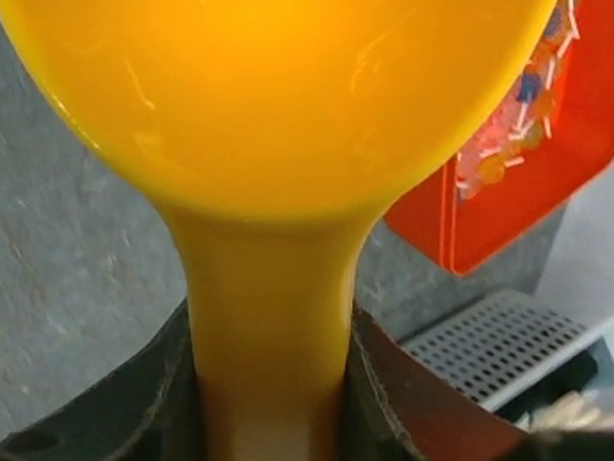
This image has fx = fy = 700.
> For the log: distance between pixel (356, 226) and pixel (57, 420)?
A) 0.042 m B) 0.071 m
A
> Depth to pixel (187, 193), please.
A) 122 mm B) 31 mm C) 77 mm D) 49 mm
C
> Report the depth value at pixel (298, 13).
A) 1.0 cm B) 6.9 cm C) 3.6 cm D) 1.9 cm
B
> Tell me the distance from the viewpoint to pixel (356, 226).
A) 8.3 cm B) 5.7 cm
A
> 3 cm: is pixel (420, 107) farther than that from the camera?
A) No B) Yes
B
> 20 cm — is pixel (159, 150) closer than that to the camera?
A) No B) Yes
B
